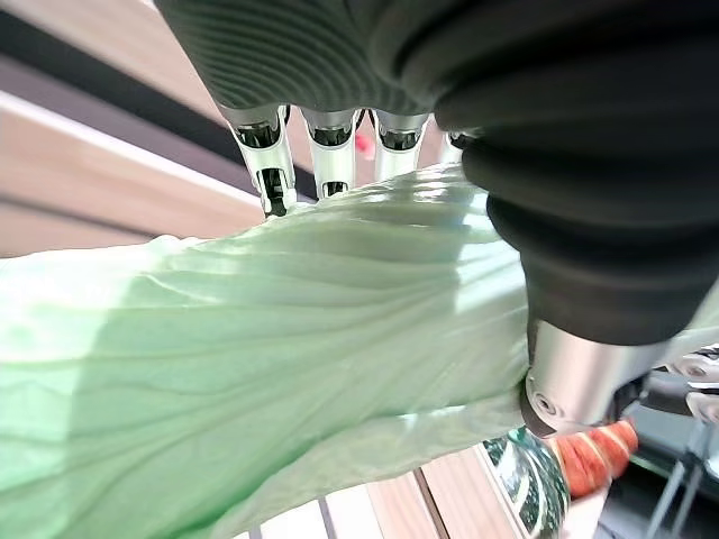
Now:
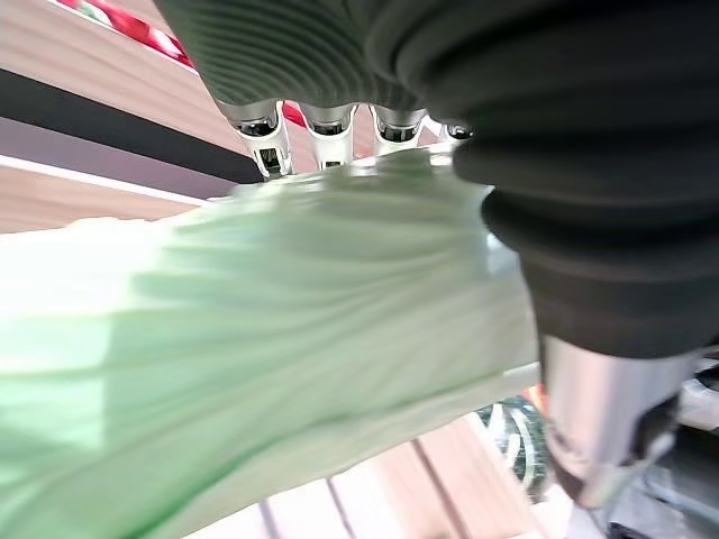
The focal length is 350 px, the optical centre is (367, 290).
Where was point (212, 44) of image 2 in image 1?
on the gripper
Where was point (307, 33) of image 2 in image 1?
on the gripper
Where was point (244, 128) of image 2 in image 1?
on the gripper
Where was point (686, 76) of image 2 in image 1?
on the gripper
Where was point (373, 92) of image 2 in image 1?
on the gripper
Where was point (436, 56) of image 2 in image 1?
on the gripper
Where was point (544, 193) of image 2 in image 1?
on the gripper
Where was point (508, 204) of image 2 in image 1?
on the gripper
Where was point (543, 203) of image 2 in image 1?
on the gripper
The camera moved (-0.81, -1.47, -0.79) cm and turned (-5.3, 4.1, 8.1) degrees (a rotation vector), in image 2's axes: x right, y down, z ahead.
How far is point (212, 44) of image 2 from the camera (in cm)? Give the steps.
In image 1: it moves with the camera, so can't triangulate
Estimated depth ≈ 6.5 cm
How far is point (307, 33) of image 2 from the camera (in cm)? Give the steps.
In image 1: it moves with the camera, so can't triangulate
Estimated depth ≈ 6.0 cm
